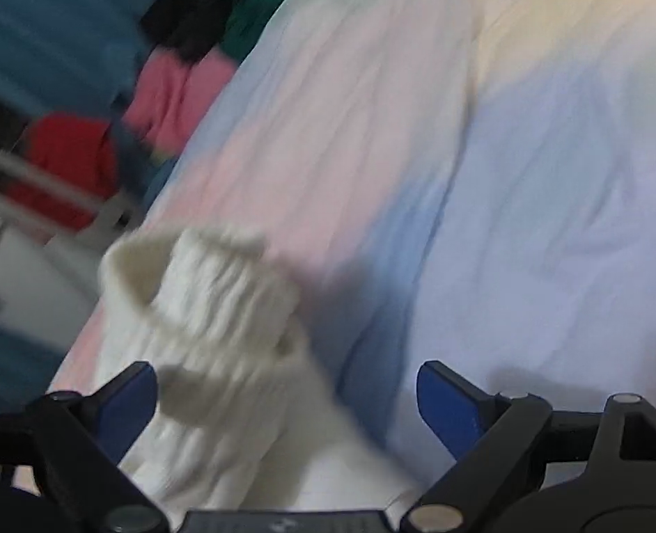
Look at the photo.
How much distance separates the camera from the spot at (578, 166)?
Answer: 0.205 m
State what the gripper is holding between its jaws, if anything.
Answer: nothing appears to be gripped
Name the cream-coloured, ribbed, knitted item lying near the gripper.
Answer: a turtleneck sweater
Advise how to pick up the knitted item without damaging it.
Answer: Pinch a thick fold of the fabric gently and lift slowly so the knit doesn't snag or stretch.
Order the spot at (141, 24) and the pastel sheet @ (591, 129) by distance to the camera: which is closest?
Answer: the pastel sheet @ (591, 129)
